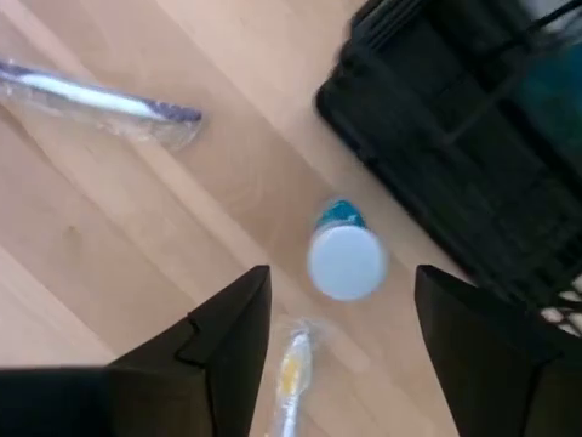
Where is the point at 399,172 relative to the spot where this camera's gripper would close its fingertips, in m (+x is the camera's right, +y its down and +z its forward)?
(0.038, -0.040, 0.086)

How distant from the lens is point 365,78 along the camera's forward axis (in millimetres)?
184

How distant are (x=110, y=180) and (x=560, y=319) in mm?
246

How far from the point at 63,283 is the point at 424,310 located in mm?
186

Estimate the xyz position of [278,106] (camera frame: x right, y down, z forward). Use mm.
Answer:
(-6, -56, 198)

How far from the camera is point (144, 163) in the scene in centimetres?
20.1

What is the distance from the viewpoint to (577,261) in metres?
0.192

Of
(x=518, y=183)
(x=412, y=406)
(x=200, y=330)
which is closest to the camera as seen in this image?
(x=200, y=330)

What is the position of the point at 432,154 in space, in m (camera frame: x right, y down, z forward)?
(0.070, -0.031, 0.190)

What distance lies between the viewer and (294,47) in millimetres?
195

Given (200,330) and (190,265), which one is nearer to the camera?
(200,330)

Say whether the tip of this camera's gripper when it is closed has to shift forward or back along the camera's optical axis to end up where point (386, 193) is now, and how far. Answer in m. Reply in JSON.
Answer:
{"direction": "forward", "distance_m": 0.093}

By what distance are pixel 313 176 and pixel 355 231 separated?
91 mm

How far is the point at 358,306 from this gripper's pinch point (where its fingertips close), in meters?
0.104

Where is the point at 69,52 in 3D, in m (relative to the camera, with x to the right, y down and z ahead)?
(-0.109, -0.081, 0.197)

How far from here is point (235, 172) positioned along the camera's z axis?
0.201 metres

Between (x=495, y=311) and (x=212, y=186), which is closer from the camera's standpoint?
(x=495, y=311)

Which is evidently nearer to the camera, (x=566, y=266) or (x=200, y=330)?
(x=200, y=330)

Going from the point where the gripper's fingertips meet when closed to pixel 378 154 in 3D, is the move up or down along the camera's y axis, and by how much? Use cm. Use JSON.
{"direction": "up", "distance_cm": 4.9}

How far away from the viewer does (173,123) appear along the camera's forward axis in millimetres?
199

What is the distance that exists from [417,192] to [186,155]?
11.8cm

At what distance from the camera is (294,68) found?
196 mm

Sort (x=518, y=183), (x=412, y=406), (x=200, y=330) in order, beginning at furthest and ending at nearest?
(x=412, y=406), (x=518, y=183), (x=200, y=330)

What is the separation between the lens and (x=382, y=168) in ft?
0.640

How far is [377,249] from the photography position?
0.114 metres

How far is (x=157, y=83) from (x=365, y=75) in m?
0.103
